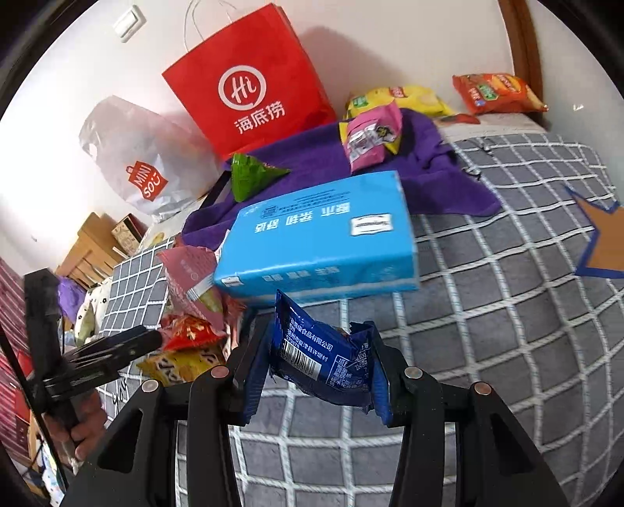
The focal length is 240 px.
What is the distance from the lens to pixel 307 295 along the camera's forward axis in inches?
7.66

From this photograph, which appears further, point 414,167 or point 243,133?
point 243,133

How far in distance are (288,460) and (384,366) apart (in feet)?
0.40

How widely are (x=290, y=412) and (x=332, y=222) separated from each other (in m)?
0.14

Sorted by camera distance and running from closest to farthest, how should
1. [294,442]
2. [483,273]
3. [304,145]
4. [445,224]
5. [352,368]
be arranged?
[352,368] → [294,442] → [483,273] → [445,224] → [304,145]

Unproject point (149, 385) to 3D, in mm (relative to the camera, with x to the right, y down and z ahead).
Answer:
(-57, 41, 60)

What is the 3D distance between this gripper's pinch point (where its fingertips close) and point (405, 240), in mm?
75

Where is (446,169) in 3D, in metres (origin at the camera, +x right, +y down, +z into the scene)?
(0.120, -0.089, 0.187)

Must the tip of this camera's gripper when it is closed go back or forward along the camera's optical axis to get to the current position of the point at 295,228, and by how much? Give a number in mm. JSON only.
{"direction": "forward", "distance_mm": 49}

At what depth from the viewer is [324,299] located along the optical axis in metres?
0.20

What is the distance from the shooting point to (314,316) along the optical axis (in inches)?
7.82

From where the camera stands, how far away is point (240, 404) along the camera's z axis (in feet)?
0.21

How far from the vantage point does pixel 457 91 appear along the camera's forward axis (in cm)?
32.8

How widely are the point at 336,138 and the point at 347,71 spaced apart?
187 mm

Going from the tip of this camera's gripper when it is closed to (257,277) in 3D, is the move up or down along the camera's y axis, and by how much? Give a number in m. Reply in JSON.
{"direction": "up", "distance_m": 0.027}

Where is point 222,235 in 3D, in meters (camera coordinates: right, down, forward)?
(-0.117, -0.037, 0.281)

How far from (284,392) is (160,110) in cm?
65.9

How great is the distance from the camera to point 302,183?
0.33m

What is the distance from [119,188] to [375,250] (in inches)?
23.47

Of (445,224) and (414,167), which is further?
(414,167)

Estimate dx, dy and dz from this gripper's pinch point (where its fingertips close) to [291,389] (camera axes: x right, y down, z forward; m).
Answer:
(-0.020, 0.057, 0.036)

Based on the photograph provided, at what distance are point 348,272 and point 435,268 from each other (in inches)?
3.11

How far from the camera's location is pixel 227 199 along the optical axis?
0.37 metres

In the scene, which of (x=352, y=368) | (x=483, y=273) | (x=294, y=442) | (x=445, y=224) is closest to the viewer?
(x=352, y=368)

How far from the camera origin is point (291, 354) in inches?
3.96

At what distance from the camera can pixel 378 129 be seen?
25.0 cm
